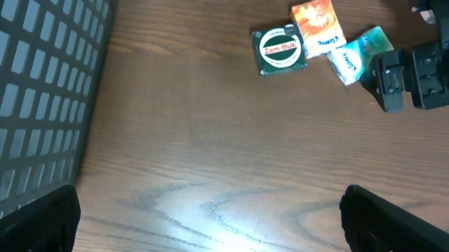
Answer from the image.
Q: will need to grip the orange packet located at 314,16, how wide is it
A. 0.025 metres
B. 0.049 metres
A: B
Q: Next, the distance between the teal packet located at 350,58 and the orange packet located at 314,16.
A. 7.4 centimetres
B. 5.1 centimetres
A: A
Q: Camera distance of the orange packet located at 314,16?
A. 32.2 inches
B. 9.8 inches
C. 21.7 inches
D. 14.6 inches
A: D
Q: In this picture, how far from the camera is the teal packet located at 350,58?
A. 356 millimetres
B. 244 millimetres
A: A
